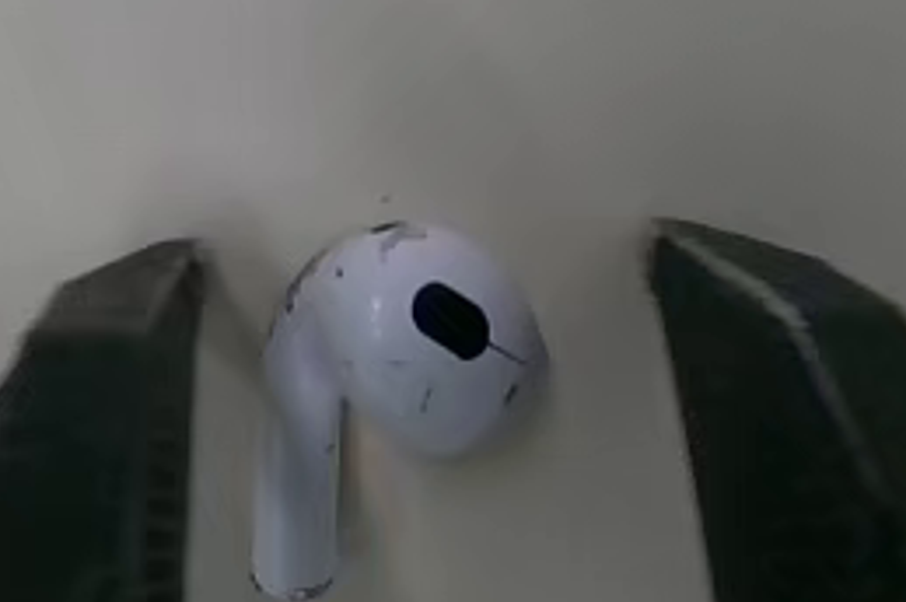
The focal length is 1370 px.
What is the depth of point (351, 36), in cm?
10.0
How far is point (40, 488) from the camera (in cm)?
6.9
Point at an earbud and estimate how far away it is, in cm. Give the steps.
Pixel: (404, 327)
Opposite edges: (255, 482), (495, 262)
Size in pixels = sqrt((495 - 255)^2 + (482 - 262)^2) = 326 px
Real size ≈ 2.5 cm
Distance from the camera = focal length * real size / size in pixels = 1370 * 2.5 / 326 = 10.5 cm
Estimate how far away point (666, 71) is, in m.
0.100
